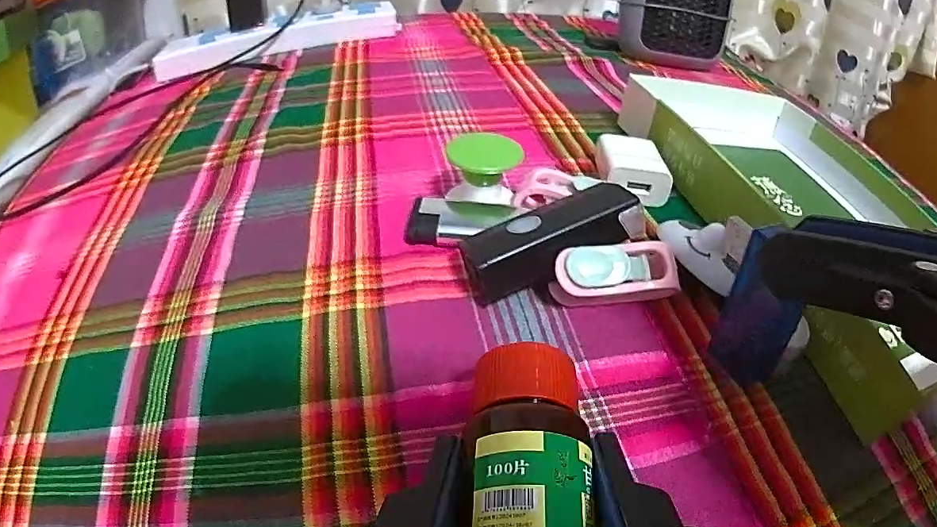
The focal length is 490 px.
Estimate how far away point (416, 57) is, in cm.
36.2
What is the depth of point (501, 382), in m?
0.114
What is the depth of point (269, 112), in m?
0.277
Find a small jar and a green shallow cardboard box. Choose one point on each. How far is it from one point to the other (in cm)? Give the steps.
Small jar: at (529, 522), depth ~ 9.0 cm
Green shallow cardboard box: at (750, 156), depth ~ 29.4 cm
Gap in the image plane ~ 21.6 cm
Depth gap = 29.4 - 9.0 = 20.4 cm
Distance = sqrt(gap in the image plane**2 + depth gap**2) = sqrt(21.6**2 + 20.4**2) = 29.7 cm
